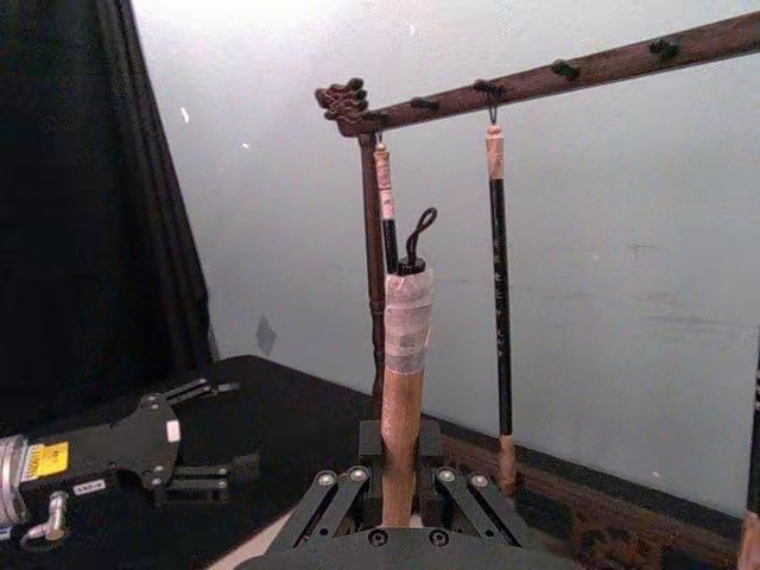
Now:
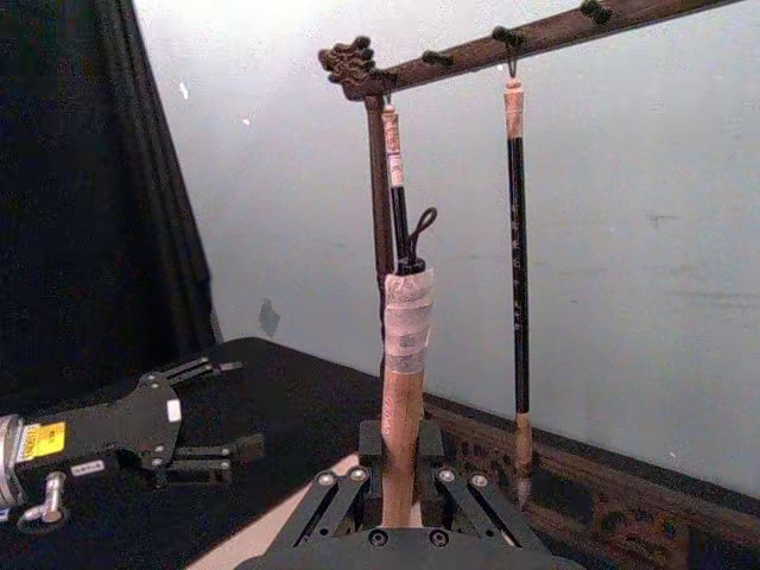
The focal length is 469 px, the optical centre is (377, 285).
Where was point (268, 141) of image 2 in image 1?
[267, 165]
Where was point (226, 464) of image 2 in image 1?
[223, 484]
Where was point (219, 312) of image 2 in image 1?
[216, 331]
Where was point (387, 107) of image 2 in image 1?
[379, 145]
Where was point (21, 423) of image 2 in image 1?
[26, 443]
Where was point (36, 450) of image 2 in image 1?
[40, 470]
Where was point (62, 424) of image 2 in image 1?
[65, 444]
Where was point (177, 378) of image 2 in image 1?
[176, 398]
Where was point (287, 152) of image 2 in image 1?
[285, 176]
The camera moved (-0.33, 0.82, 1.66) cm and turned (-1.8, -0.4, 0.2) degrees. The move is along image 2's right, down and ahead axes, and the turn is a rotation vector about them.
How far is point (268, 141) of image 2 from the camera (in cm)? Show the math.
Match in image 1: (267, 165)
Lens distortion: small
Corrected for the turn = (267, 165) rotated by (1.8, 0.4, -0.2) degrees = (269, 150)
Disparity in y = 150 - 141 = 9 px, too small to triangulate
Depth: about 67.8 cm
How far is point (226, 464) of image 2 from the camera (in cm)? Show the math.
Match in image 1: (223, 484)
Lens distortion: small
Corrected for the turn = (223, 484) rotated by (1.8, 0.4, -0.2) degrees = (229, 467)
Disparity in x = 229 - 226 = 3 px, too small to triangulate
Depth: about 30.5 cm
